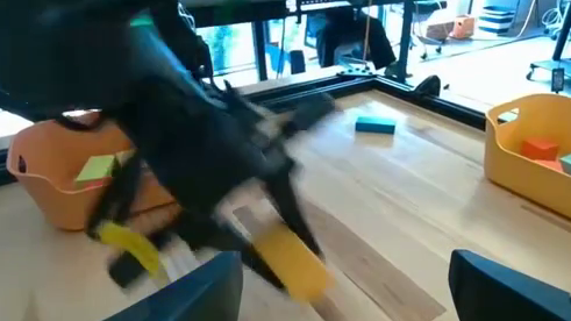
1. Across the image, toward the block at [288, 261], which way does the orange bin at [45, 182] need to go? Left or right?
Right.
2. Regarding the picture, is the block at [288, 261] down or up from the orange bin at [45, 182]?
Down.
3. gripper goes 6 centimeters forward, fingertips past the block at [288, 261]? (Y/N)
N.
